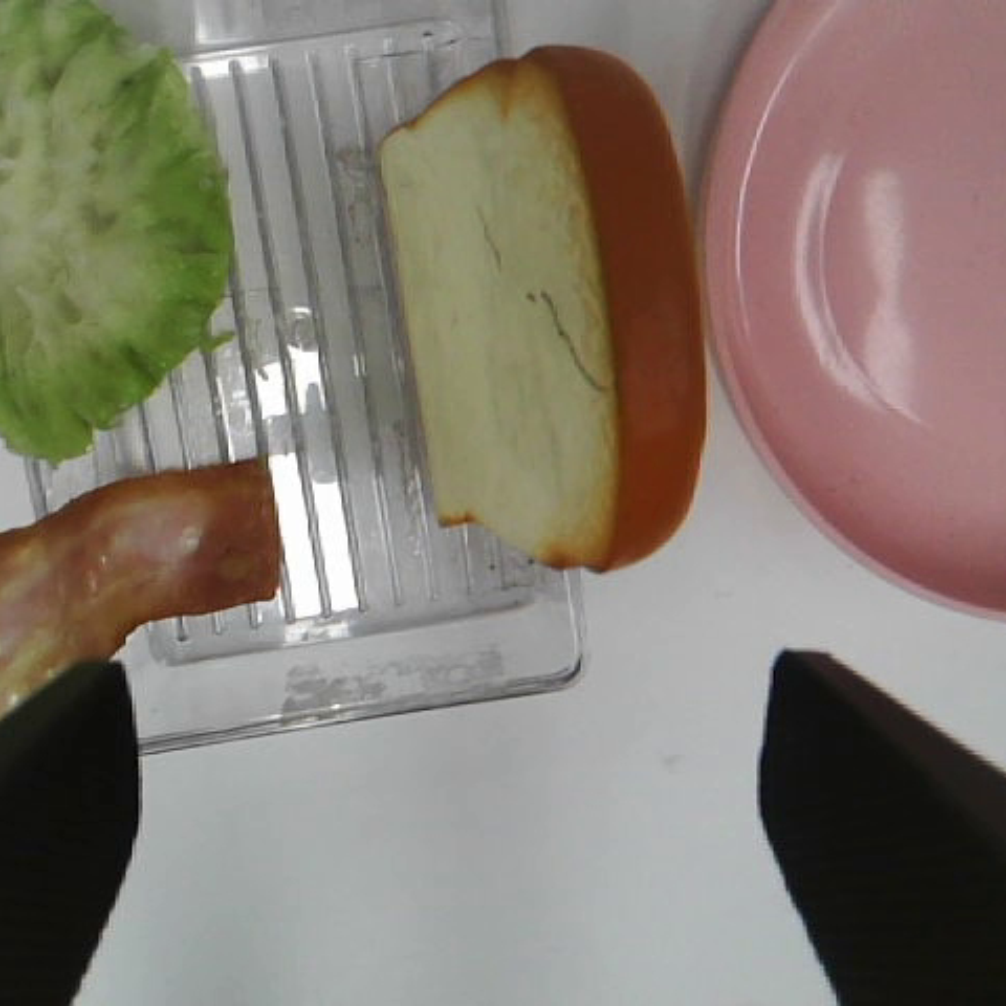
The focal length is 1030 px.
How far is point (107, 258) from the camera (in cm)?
27.9
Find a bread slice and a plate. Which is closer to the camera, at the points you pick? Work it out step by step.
Bread slice: pixel (537, 210), depth ≈ 18.7 cm
Plate: pixel (914, 219), depth ≈ 29.8 cm
Comparison: 18.7 < 29.8
Closer: bread slice
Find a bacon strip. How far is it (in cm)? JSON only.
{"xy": [47, 596], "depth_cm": 25.0}
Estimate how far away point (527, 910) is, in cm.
32.7
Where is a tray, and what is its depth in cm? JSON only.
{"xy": [401, 613], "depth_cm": 31.3}
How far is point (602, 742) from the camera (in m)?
0.321
